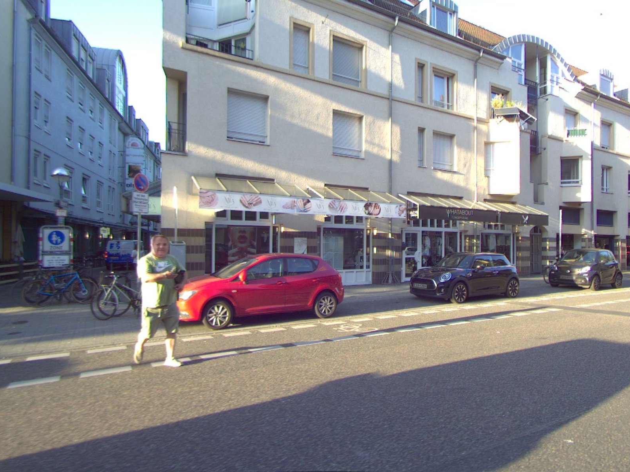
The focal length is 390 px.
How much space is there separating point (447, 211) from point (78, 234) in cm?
2741

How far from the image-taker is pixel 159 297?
5.18 meters

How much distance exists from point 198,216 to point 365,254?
777 cm

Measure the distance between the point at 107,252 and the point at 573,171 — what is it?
1141 inches

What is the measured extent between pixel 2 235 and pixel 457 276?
70.3 feet

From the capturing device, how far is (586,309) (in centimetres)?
908

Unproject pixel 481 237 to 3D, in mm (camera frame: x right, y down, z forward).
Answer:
(9646, 89, 22138)

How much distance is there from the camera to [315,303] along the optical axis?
879 cm

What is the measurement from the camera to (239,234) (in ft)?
44.5

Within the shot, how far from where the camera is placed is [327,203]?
12.9 m

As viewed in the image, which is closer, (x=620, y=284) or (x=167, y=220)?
(x=167, y=220)

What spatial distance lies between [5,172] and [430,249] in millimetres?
21164

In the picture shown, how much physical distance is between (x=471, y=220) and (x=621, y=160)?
51.0 feet

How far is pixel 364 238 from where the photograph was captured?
18.1 metres

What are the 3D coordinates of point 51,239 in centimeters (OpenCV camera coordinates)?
(-705, 9, 1068)

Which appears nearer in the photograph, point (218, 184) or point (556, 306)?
point (556, 306)

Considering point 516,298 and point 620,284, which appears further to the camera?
point 620,284

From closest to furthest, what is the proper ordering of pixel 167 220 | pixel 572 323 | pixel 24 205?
pixel 572 323, pixel 167 220, pixel 24 205

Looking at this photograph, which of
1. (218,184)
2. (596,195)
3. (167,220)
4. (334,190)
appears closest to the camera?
(167,220)

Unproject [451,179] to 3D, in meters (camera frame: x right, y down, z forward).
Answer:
(6.27, -2.48, 17.56)

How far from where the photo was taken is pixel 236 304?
7.94 m

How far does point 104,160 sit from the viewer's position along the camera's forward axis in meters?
33.5

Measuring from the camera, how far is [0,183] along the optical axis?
52.6 feet
